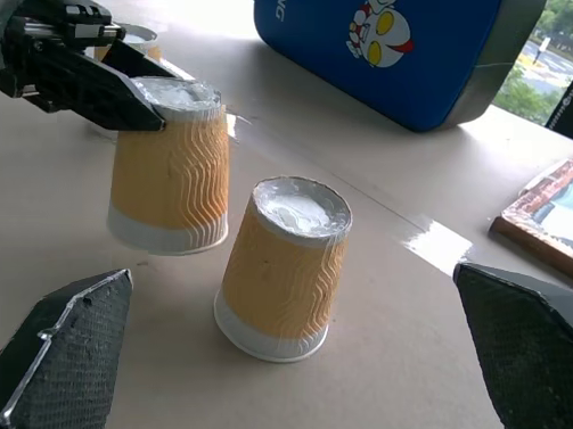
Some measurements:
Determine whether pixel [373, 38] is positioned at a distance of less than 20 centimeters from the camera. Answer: no
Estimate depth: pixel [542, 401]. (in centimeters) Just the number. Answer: 7.3
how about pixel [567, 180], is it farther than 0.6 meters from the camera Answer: no
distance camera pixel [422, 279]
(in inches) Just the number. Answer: 13.0
